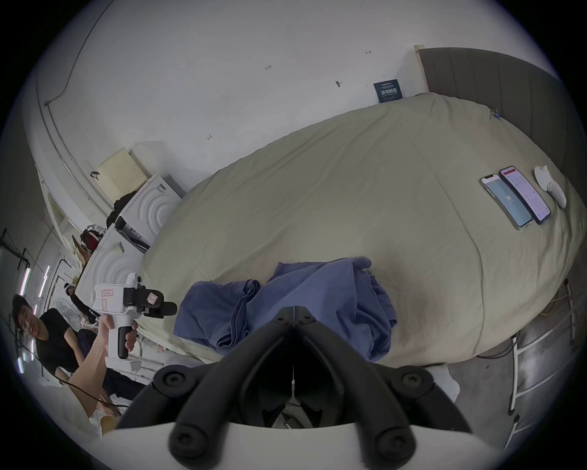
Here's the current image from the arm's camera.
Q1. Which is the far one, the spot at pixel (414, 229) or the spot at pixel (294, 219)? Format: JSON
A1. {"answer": "spot at pixel (294, 219)"}

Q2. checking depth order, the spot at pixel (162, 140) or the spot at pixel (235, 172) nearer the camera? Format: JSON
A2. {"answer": "spot at pixel (235, 172)"}

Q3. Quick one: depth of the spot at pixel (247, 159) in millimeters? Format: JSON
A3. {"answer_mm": 1005}

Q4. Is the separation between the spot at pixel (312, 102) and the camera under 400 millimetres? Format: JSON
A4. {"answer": false}

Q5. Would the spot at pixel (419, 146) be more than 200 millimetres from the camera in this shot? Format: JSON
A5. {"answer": true}

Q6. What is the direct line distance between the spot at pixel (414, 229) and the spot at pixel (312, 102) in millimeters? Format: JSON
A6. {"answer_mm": 1069}

